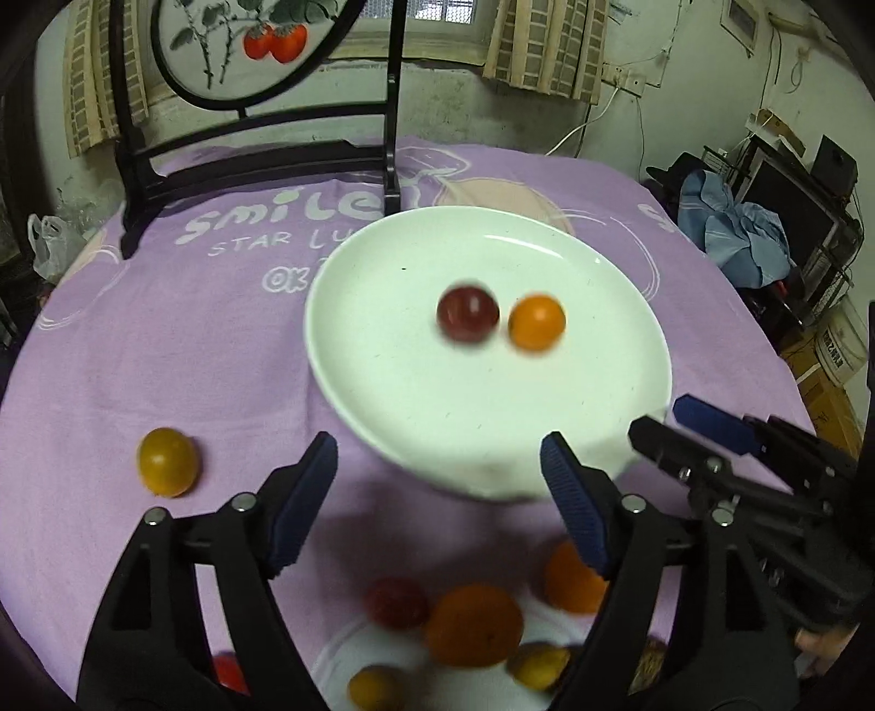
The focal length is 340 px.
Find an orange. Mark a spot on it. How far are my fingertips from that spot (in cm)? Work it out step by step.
Where the fingertips would meet: pixel (436, 435), depth ≈ 13.1 cm
Orange: pixel (536, 321), depth ≈ 20.8 cm
Forward = object depth − fingertip depth = 20.8 − 13.1 = 7.7 cm
Right of the fingertips ≈ 6.4 cm
Down from the fingertips ≈ -5.1 cm
Straight-line distance = √(forward² + right² + down²) = √(7.7² + 6.4² + (-5.1)²) = 11.2 cm
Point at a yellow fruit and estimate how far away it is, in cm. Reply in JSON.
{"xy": [167, 461], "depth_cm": 12.6}
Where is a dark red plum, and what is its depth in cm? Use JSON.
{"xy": [468, 315], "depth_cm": 20.4}
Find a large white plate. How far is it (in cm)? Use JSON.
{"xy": [383, 383], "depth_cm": 19.7}
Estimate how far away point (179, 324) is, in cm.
20.9
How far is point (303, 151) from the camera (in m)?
0.315
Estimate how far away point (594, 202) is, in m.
0.375
